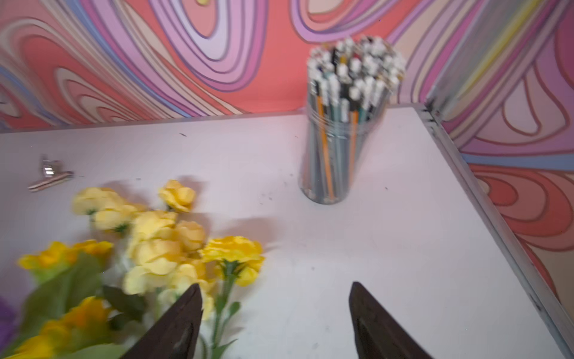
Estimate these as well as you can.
(1) does the yellow carnation at x=176, y=195 fall within 21 inches of gripper tips
Return a boolean.
Solution: true
